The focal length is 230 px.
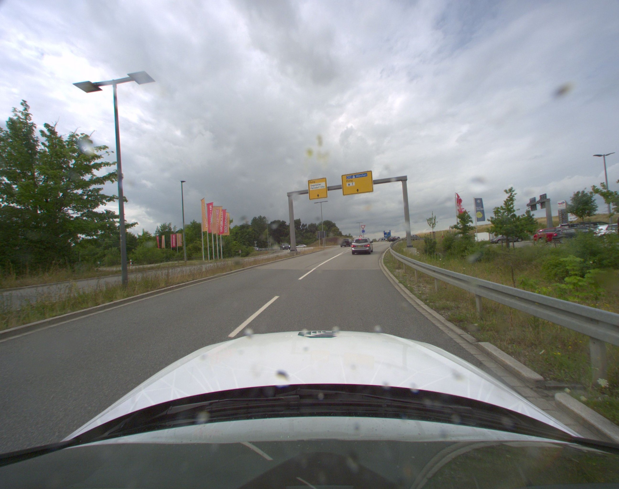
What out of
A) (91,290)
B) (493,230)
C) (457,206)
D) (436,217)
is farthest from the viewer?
(436,217)

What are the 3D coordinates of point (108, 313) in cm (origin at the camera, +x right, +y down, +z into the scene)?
(-459, 156, 518)

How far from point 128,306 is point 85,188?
55.0ft

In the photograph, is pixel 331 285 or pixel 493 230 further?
pixel 493 230

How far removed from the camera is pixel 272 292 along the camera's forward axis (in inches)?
287

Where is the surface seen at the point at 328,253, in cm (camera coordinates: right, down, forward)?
(152, 114, 2494)

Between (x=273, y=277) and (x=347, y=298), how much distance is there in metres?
4.69

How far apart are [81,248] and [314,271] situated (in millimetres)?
19034

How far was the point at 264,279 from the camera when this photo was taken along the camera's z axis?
976cm

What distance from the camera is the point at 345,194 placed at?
75.2 ft

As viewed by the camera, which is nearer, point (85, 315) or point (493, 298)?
point (493, 298)

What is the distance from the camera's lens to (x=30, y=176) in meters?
13.7

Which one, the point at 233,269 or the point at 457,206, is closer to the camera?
the point at 233,269

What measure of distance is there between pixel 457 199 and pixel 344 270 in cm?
3047

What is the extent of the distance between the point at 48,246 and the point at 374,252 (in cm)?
2435

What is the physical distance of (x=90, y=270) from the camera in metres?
12.5

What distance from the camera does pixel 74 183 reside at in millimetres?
15028

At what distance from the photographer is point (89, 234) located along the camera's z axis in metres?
17.5

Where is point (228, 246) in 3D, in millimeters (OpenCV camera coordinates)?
(-15957, 634, 43365)

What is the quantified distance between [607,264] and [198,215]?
33.8 metres

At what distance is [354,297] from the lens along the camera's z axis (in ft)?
21.3

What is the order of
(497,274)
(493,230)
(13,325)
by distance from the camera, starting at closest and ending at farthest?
(13,325) → (497,274) → (493,230)

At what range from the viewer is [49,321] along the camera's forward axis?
447cm
